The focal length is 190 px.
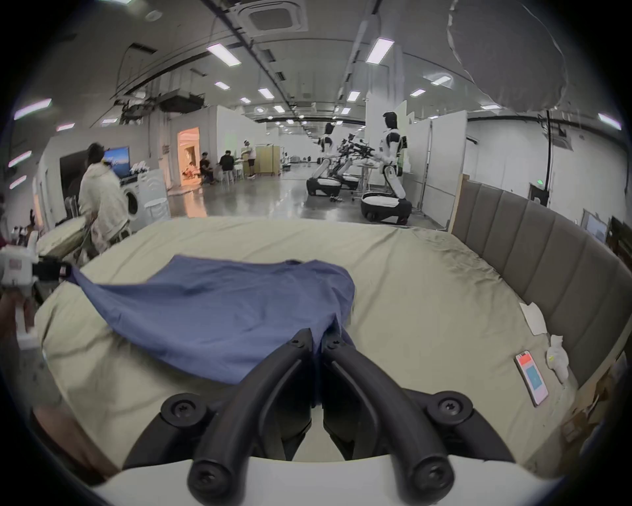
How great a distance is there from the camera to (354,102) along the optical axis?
5983 millimetres

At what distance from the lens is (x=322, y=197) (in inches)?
150.46

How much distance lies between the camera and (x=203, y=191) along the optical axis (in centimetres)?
481.6

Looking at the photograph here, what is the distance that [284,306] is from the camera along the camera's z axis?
0.403m

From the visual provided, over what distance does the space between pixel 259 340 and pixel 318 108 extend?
893.3 centimetres

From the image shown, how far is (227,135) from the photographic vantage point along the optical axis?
19.474ft

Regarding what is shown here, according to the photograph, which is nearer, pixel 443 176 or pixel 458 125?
pixel 458 125

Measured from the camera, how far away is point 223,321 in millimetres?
349

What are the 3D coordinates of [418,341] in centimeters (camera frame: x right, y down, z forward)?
(22.3, 19.2, 33.9)

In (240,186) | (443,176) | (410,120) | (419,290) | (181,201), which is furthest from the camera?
(240,186)

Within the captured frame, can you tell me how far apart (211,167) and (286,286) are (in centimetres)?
738.6

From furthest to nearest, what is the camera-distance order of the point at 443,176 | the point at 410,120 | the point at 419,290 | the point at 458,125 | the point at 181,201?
1. the point at 181,201
2. the point at 410,120
3. the point at 443,176
4. the point at 458,125
5. the point at 419,290

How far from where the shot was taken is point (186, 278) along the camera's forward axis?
0.470m

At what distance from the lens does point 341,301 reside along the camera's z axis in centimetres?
42.6

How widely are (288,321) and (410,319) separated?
28.7 centimetres

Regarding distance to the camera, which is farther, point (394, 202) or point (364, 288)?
point (394, 202)

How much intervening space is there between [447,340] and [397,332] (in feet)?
0.424

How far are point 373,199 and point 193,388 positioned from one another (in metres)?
2.650

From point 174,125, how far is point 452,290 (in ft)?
30.005

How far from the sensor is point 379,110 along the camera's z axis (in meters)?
4.563

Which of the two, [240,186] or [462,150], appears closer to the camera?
[462,150]

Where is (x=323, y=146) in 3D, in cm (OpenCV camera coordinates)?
(14.7, -215.4, 341.9)

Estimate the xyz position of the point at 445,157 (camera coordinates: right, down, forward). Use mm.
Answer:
(1936, -1423, 2115)
